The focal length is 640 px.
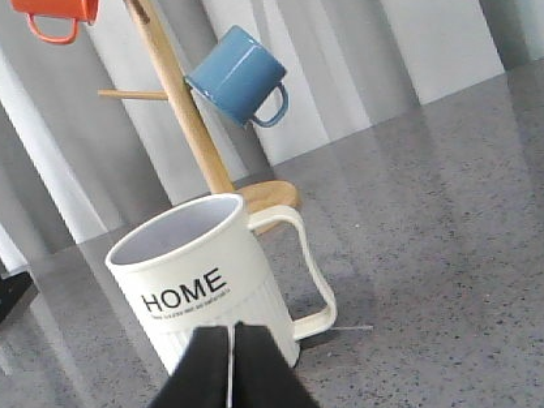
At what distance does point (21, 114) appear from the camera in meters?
0.710

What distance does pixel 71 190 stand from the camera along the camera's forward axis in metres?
0.736

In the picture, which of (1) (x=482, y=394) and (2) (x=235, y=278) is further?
(2) (x=235, y=278)

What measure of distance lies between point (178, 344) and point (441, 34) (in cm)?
49.8

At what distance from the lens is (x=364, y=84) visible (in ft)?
2.309

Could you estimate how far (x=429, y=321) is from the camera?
33.9 centimetres

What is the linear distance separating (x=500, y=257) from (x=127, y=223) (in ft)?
1.671

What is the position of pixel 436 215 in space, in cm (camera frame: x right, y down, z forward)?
(11.4, 0.8, 45.1)

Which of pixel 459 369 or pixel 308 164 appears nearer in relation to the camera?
pixel 459 369

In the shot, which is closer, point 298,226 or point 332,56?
point 298,226

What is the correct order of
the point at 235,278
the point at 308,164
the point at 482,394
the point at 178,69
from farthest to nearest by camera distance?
the point at 308,164, the point at 178,69, the point at 235,278, the point at 482,394

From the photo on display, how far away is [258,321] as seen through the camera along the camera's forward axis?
32.0 centimetres

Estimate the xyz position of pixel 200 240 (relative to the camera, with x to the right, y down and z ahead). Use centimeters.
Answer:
(-3.4, 1.7, 29.7)

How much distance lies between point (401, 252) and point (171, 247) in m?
0.155

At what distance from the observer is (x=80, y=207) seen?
744 millimetres

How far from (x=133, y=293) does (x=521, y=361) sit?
0.180 metres

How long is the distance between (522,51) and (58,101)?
1.675ft

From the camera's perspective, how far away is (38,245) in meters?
0.794

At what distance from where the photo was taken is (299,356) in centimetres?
35.1

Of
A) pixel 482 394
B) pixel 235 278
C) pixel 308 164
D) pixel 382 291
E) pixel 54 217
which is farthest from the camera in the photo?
pixel 54 217

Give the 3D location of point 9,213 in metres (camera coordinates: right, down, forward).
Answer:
(-0.320, 0.011, 0.766)

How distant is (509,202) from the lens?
42.6 cm

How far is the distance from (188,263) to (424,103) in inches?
18.99
